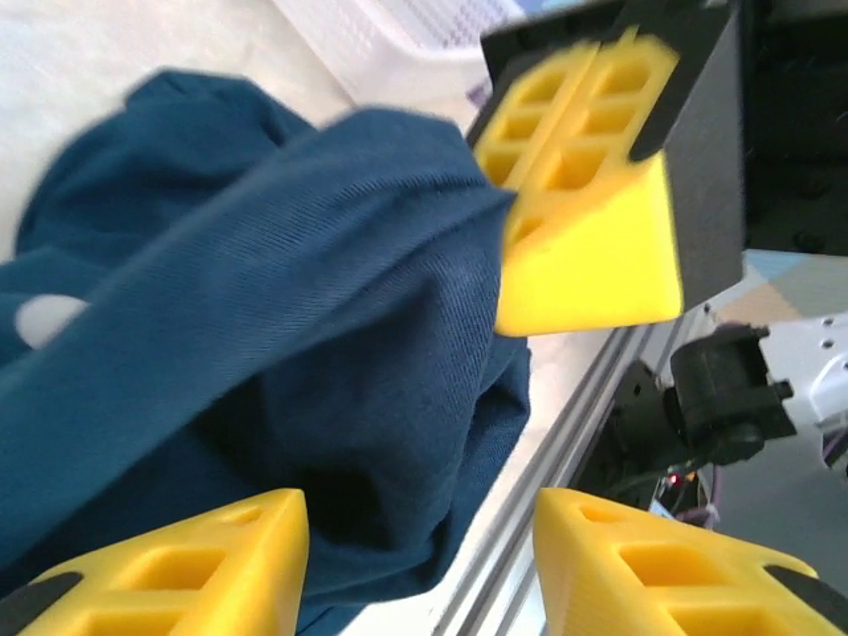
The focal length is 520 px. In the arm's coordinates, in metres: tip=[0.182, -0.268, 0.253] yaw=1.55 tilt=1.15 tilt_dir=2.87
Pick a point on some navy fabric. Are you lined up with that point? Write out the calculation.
Navy fabric: pixel (286, 278)
Where the gripper would land, going straight down: (344, 557)
Offset right in the picture ≈ -0.034 m
Offset up in the picture ≈ 0.029 m
Picture right, in the arm's axes = (cos(yaw), sin(yaw)) = (cos(1.55), sin(1.55)) = (0.021, 1.000)
Picture up, in the arm's axes = (-sin(yaw), cos(yaw)) = (-1.000, 0.021)
Move = offset right × picture right + offset up × picture up = -0.034 × (0.021, 1.000) + 0.029 × (-1.000, 0.021) = (-0.030, -0.033) m
New position = tip + move = (0.182, -0.268) + (-0.030, -0.033) = (0.152, -0.301) m
Distance to move = √((-0.030)² + (-0.033)²) = 0.045 m
Lined up (within 0.02 m)? 0.045 ≥ 0.02, so no
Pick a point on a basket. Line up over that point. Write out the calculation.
Basket: pixel (392, 52)
Where the gripper would land, going straight down: (344, 557)
Offset right in the picture ≈ 0.044 m
Offset up in the picture ≈ 0.422 m
Picture right, in the arm's axes = (cos(yaw), sin(yaw)) = (cos(1.55), sin(1.55)) = (0.021, 1.000)
Picture up, in the arm's axes = (-sin(yaw), cos(yaw)) = (-1.000, 0.021)
Move = offset right × picture right + offset up × picture up = 0.044 × (0.021, 1.000) + 0.422 × (-1.000, 0.021) = (-0.421, 0.053) m
New position = tip + move = (0.182, -0.268) + (-0.421, 0.053) = (-0.239, -0.215) m
Distance to move = √((-0.421)² + 0.053²) = 0.424 m
Lined up to begin with (within 0.02 m)? 0.424 ≥ 0.02, so no
